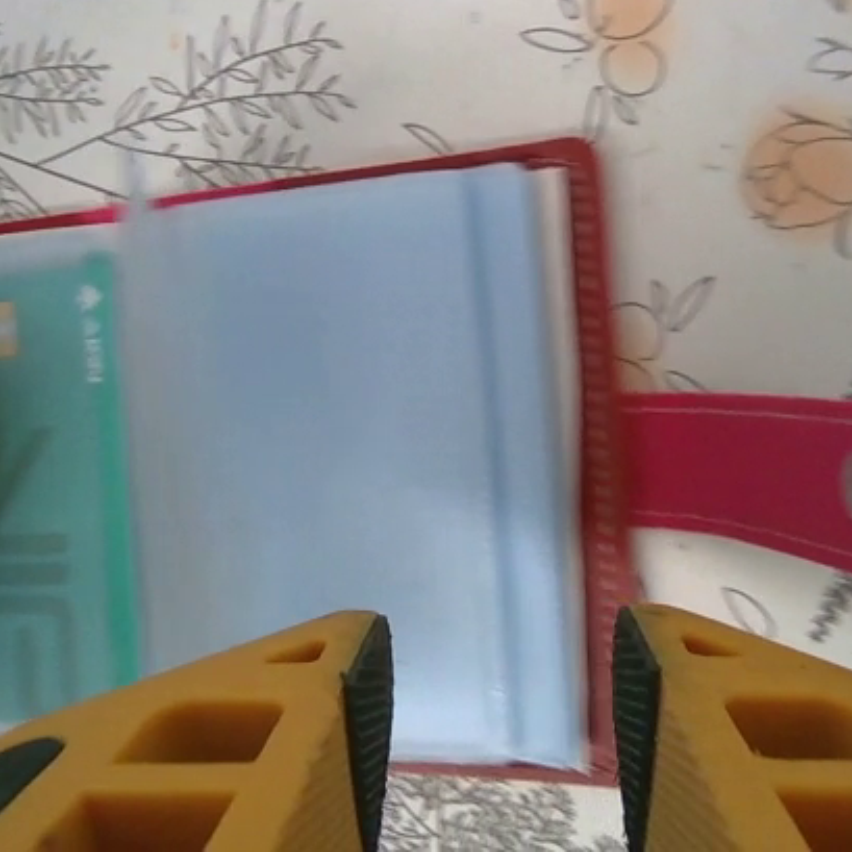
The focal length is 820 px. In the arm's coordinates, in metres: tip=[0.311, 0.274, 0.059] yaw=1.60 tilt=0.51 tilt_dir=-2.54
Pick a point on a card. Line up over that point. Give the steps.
Card: at (28, 500)
Spot straight below the gripper: (573, 555)
Offset right in the image: about -0.105 m
Offset up in the image: about 0.003 m
Image right, in the arm's axes = (cos(yaw), sin(yaw)) = (cos(1.60), sin(1.60)) = (-0.029, 1.000)
Image up, in the arm's axes = (-sin(yaw), cos(yaw)) = (-1.000, -0.029)
Move = offset right * image right + offset up * image up = -0.105 * (-0.029, 1.000) + 0.003 * (-1.000, -0.029) = (0.000, -0.105) m
New position = tip + move = (0.311, 0.274) + (0.000, -0.105) = (0.311, 0.169) m
Length of the move = sqrt(0.000^2 + (-0.105)^2) = 0.105 m
Lined up to begin with (within 0.02 m)? 0.105 >= 0.02, so no
